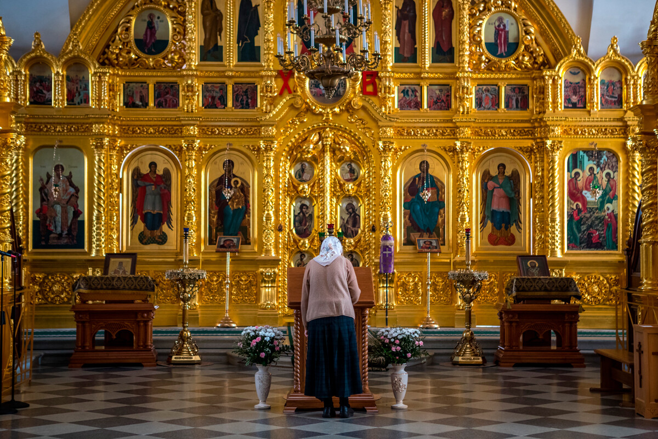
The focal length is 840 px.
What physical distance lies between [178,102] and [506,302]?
6.84 m

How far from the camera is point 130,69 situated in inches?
587

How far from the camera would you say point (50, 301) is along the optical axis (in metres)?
14.5

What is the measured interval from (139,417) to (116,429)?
1.99ft

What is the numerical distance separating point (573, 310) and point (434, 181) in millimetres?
4068

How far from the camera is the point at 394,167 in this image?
15016 mm

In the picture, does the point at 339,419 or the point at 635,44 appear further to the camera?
the point at 635,44

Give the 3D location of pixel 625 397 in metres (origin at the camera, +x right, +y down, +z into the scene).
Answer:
(3.19, 1.91, 9.03)

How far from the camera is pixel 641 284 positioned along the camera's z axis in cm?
921

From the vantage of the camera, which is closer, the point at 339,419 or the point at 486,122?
the point at 339,419

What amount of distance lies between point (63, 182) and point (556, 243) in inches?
343

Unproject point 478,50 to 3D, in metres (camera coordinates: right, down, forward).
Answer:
(2.71, -3.06, 15.15)

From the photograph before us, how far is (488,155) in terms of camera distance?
15086mm

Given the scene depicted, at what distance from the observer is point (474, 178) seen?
1505 cm

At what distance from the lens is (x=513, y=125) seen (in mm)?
14977

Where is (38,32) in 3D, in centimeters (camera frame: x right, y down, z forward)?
(-507, -327, 1462)

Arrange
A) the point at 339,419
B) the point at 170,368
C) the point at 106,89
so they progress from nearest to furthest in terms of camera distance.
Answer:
the point at 339,419
the point at 170,368
the point at 106,89

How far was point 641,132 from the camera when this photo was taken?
934cm

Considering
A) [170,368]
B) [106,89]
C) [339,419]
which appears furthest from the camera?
[106,89]

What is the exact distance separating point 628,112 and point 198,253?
7.94m

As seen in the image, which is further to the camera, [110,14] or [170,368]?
[110,14]

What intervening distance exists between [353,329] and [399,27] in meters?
8.64

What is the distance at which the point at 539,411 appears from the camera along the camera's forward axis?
8141 mm
